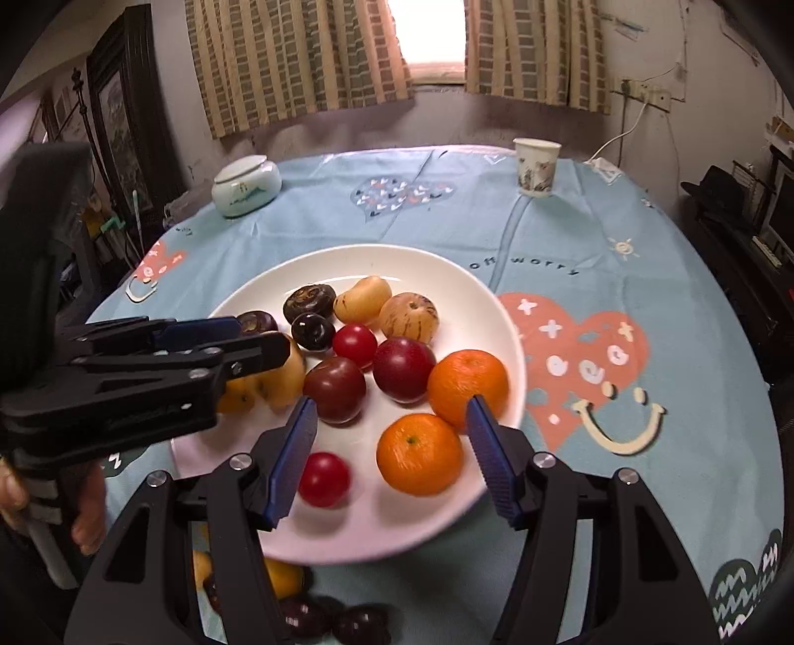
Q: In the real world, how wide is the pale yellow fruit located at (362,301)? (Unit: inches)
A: My estimate is 1.2 in.
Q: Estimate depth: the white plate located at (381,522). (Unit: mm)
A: About 137 mm from the camera.
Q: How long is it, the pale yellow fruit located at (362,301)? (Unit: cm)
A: I make the pale yellow fruit located at (362,301) about 4.5 cm.
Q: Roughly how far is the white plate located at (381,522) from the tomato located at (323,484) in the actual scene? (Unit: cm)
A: About 3.7 cm apart.
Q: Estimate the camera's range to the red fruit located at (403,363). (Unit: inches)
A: That's 6.9 in.
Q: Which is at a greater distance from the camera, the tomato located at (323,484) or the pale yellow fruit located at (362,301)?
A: I think the pale yellow fruit.
